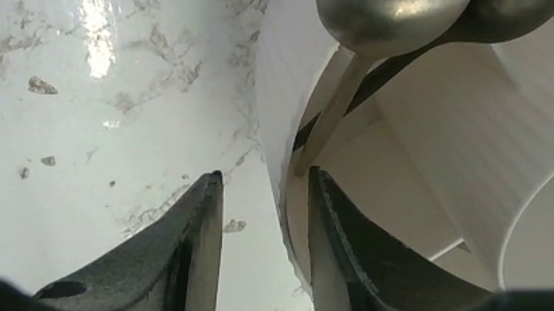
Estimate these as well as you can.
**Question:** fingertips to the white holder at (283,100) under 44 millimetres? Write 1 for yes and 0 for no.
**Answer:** 1

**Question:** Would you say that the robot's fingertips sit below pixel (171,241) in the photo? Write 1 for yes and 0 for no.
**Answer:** 0

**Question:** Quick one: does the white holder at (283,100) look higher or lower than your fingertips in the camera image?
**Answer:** higher

